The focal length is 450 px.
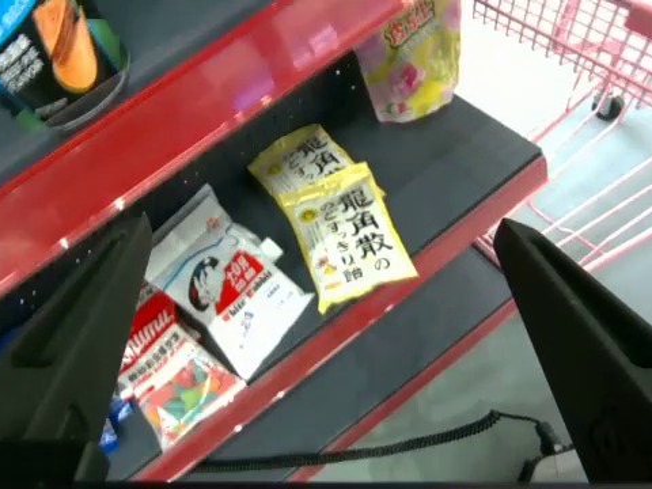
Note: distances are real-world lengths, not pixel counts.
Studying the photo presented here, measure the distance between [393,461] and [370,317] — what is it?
495mm

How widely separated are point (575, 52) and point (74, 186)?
1.921ft

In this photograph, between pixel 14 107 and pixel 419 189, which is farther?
pixel 419 189

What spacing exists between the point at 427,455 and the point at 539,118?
0.910 m

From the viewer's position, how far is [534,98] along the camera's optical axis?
1306 millimetres

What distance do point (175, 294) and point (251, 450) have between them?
47.2 cm

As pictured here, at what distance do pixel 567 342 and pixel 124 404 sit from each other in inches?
23.30

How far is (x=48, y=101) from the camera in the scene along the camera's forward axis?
0.193m

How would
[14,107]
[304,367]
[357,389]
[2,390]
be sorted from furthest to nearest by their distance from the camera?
[357,389] → [304,367] → [14,107] → [2,390]

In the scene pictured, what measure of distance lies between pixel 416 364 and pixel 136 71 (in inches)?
32.70

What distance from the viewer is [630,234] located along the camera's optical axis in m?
1.061

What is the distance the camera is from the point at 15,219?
20.4cm

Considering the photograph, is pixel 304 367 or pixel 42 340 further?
pixel 304 367

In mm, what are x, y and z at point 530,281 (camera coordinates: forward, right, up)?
(111, 49, -9)

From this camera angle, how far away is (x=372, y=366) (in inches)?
36.61

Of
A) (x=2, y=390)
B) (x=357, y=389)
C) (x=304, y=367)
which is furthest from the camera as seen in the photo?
(x=357, y=389)

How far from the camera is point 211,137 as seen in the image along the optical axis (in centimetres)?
23.3

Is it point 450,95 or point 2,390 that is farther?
point 450,95

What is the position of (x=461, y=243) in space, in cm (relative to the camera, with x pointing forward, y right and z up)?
(64.0, 18.7, 0.0)

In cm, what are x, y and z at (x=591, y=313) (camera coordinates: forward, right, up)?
(9.6, 5.5, -1.4)

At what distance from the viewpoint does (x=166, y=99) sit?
216 mm

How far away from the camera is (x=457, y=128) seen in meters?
0.689

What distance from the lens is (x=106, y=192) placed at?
21.8cm
